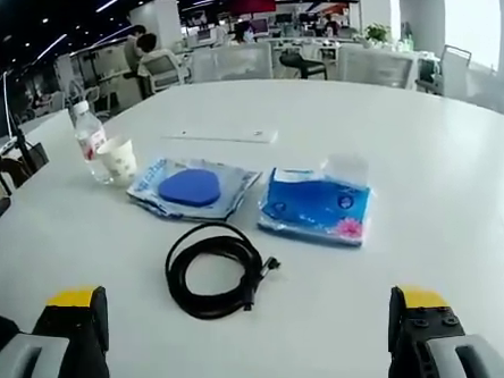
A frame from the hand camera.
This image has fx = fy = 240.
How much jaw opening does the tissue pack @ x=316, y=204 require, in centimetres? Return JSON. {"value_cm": 8}
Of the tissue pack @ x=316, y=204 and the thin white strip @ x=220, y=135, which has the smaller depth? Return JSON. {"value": "tissue pack"}
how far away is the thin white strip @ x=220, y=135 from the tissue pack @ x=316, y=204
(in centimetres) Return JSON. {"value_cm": 34}
